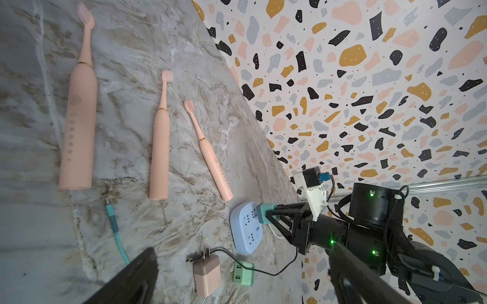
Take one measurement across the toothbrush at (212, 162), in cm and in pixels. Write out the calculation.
Real span ~ 20.9 cm
Edge pixels: (186, 101), (228, 200)
Span in pixels = sqrt((228 - 186)**2 + (200 - 101)**2) = 108 px
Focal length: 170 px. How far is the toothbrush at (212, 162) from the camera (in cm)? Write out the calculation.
Distance from the camera = focal length * real span / span in pixels = 170 * 20.9 / 108 = 32.9 cm
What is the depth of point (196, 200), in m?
0.319
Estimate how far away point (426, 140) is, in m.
0.607
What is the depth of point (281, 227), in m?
0.369
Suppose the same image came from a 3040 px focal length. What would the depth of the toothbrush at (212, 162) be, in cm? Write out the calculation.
Distance from the camera = focal length * real span / span in pixels = 3040 * 20.9 / 108 = 588.3 cm
